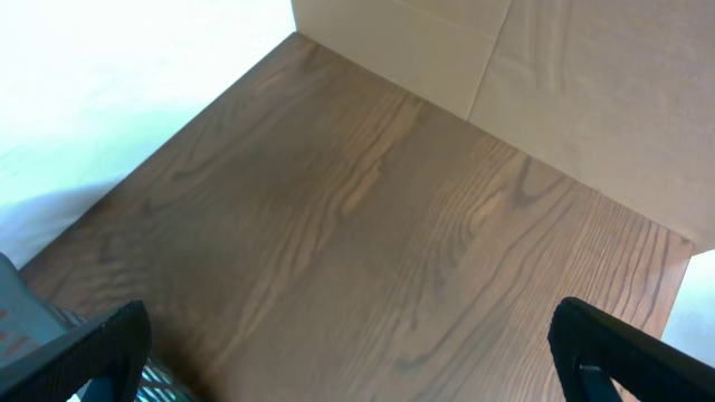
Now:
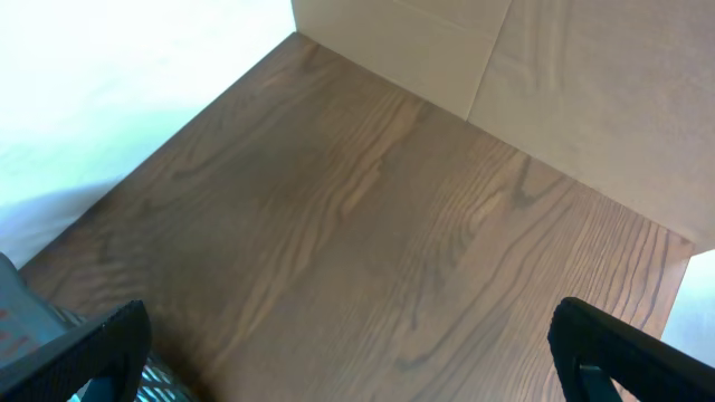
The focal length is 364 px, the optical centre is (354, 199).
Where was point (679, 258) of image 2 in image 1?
[680, 258]
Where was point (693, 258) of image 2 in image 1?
[693, 258]
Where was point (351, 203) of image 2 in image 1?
[351, 203]
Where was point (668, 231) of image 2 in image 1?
[669, 231]
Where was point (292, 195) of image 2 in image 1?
[292, 196]
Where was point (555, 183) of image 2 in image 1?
[556, 183]
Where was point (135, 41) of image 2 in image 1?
[135, 41]
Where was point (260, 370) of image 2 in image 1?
[261, 370]
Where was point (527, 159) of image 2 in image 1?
[528, 159]
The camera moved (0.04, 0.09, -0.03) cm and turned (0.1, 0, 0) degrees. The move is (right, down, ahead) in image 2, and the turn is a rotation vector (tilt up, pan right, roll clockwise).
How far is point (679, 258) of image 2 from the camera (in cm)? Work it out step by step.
In image 1: (680, 258)
Lens distortion: small
Without the rotation = (680, 258) rotated by (-0.1, 0, 0) degrees = (680, 259)
Disparity in x = 680 - 679 = 1 px, too small to triangulate
Estimated depth ≈ 52.9 cm
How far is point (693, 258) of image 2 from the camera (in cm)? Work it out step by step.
In image 1: (693, 258)
Lens distortion: small
Without the rotation = (693, 258) rotated by (-0.1, 0, 0) degrees = (693, 259)
Disparity in y = 259 - 258 = 1 px, too small to triangulate
Estimated depth ≈ 53.2 cm
